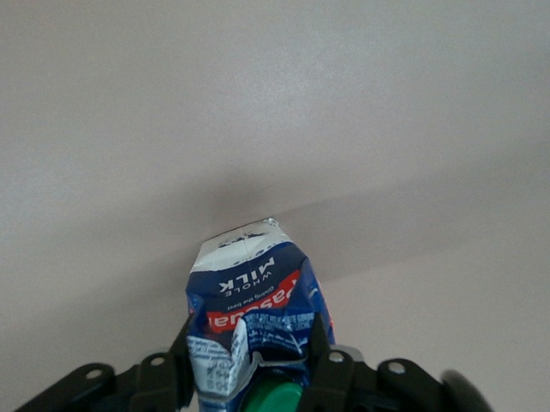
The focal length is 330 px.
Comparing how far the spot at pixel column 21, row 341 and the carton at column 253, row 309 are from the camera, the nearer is the carton at column 253, row 309.
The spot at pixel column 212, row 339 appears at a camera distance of 0.13 meters.
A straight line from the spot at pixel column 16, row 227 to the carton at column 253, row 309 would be 0.28 meters long.
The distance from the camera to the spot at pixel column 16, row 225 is 0.30 meters.
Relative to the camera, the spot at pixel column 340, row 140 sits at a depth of 0.29 meters.
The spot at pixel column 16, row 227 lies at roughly 0.30 meters from the camera.
